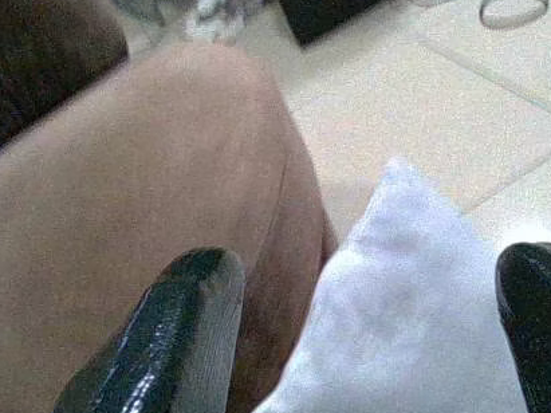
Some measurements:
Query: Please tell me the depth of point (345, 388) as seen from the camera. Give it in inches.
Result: About 15.3 inches.
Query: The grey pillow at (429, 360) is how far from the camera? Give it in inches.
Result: About 16.0 inches.
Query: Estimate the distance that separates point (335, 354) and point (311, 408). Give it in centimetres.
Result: My estimate is 4.5 centimetres.
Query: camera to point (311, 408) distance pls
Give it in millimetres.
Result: 380 millimetres.
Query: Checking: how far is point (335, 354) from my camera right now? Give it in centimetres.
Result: Somewhere near 40.7 centimetres.
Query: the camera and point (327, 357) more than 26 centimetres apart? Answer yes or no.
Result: Yes
